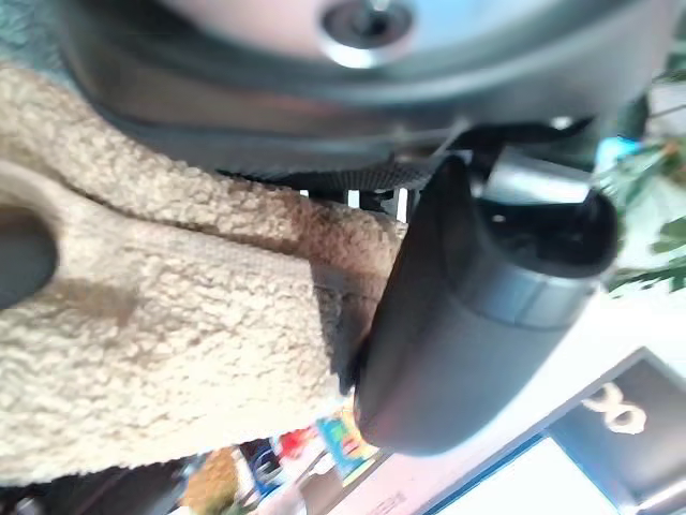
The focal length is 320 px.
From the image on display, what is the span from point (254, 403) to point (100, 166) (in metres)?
0.059

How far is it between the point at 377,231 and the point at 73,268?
69mm

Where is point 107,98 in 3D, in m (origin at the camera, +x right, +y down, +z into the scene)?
(-0.042, -0.029, 0.054)

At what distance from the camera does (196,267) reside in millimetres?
66

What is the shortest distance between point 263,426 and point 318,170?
0.063 metres

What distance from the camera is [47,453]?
0.203ft

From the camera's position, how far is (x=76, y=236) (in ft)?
0.199

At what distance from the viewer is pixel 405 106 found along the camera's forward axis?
0.181ft

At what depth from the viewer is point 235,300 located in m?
0.068

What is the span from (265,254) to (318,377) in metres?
0.033

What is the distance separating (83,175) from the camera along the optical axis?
0.061m

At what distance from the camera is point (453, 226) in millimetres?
55

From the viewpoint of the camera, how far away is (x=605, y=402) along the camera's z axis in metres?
1.141

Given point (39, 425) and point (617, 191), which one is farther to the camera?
point (617, 191)

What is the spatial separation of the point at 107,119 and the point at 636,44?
3.44 inches

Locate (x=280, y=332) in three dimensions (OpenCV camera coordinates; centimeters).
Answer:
(-1.8, 1.4, 7.4)

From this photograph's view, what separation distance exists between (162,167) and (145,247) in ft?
0.053

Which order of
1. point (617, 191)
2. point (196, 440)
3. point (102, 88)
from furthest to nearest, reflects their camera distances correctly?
point (617, 191)
point (196, 440)
point (102, 88)

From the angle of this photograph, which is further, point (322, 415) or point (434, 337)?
point (322, 415)

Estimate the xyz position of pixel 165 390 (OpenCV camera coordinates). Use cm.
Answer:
(-4.0, 2.4, 6.7)

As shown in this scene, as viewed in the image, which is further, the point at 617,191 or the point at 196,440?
the point at 617,191

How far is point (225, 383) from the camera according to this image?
71 millimetres

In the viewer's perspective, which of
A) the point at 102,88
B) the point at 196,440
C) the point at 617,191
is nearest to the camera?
the point at 102,88
